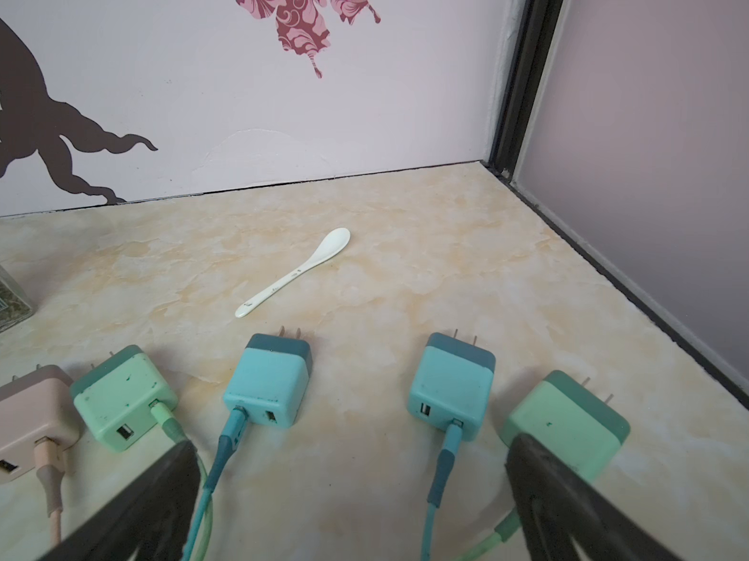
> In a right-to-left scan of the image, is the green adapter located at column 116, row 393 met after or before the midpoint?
after
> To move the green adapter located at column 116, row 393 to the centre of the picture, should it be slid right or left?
right
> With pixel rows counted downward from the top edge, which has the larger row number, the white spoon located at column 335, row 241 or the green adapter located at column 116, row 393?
the green adapter
